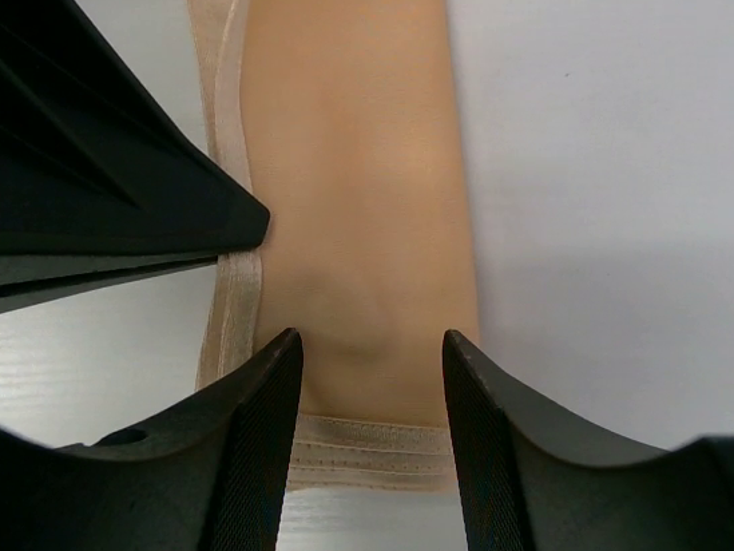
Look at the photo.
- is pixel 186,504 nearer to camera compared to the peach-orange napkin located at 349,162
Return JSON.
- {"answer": true}
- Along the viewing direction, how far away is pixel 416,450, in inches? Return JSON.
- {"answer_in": 6.5}
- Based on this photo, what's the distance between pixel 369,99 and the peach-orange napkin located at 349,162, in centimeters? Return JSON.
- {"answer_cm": 2.4}
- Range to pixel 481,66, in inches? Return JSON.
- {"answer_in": 7.8}
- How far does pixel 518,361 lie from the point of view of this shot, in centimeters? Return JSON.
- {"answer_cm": 18.1}
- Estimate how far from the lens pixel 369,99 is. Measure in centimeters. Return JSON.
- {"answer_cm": 18.1}
